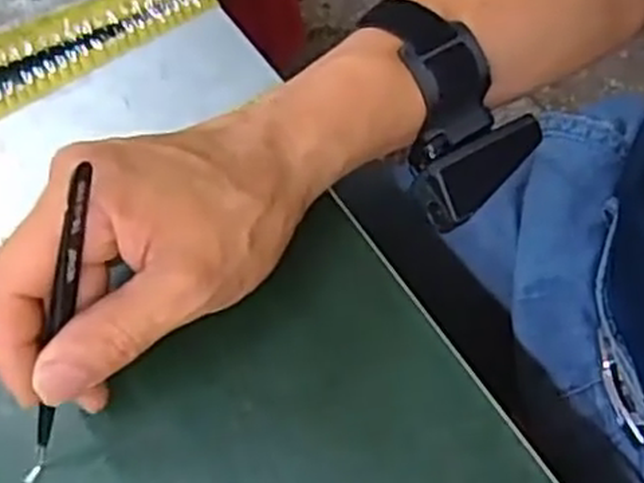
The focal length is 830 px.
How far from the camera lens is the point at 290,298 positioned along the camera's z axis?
0.366 m

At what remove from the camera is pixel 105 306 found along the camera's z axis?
1.002 feet

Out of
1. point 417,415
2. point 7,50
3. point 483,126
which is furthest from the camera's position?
point 7,50

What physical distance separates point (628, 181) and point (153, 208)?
0.961ft

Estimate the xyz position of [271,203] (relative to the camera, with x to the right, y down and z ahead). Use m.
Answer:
(-0.019, -0.015, 0.322)

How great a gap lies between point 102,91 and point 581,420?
32.6 cm

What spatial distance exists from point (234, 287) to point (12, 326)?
7.6cm

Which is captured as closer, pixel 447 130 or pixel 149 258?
pixel 149 258

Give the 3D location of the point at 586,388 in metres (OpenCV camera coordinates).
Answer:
(0.165, 0.091, 0.505)

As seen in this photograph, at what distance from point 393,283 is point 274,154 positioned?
0.081 meters

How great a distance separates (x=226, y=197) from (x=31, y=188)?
4.96 inches

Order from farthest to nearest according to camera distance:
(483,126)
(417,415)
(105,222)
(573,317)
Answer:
1. (573,317)
2. (483,126)
3. (417,415)
4. (105,222)

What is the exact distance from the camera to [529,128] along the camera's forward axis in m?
0.387

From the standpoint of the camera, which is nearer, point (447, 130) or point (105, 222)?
point (105, 222)

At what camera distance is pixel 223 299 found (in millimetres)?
316

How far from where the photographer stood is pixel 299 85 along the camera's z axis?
1.148 ft

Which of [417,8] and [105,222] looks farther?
[417,8]

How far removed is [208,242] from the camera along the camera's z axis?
0.307 m

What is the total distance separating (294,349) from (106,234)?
9.5cm

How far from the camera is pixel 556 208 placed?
1.701 ft

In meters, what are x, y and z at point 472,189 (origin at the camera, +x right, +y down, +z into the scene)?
(0.069, -0.024, 0.373)

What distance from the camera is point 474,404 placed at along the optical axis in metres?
0.340

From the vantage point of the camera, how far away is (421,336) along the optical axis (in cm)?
35.1
